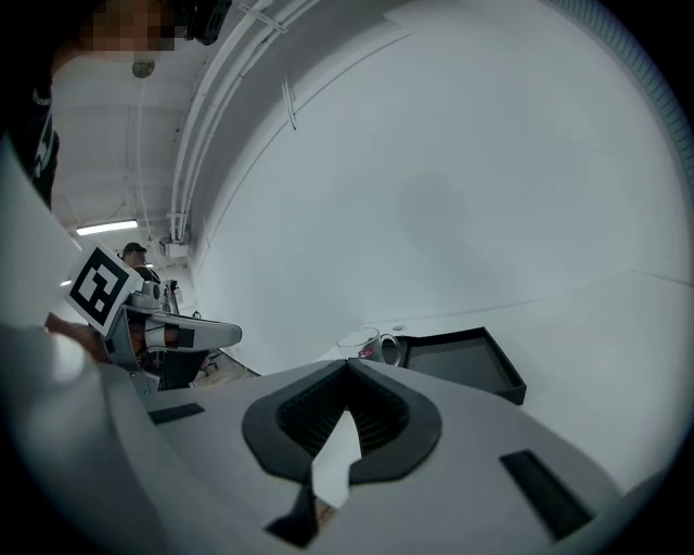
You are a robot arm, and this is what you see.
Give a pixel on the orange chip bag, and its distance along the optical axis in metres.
orange chip bag not found

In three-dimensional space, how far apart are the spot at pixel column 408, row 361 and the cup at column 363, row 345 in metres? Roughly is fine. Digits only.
0.16

